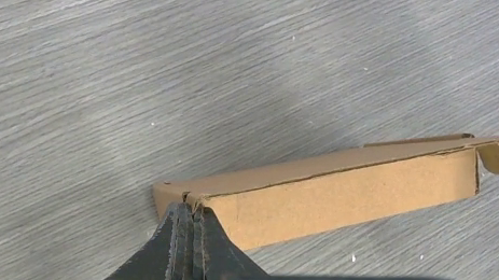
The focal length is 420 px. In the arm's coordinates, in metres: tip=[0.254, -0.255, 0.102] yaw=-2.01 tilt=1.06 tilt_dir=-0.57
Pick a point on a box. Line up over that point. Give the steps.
Box: at (282, 201)
Spot straight below the gripper: (158, 225)
Offset right in the image ~ 0.035 m
Offset up in the image ~ 0.006 m
Image right, in the arm's axes = (cos(yaw), sin(yaw)) = (cos(-2.01), sin(-2.01)) = (-0.425, -0.905)
Image up, in the arm's axes = (-sin(yaw), cos(yaw)) = (0.905, -0.425)
Move = offset right * image right + offset up * image up = 0.035 * (-0.425, -0.905) + 0.006 * (0.905, -0.425) = (-0.009, -0.034) m
Target = tip + move = (0.254, -0.255) + (-0.009, -0.034) = (0.245, -0.289) m
Length of the move = sqrt((-0.009)**2 + (-0.034)**2) = 0.035 m
Lined up to begin with (within 0.02 m)? 0.035 >= 0.02, so no
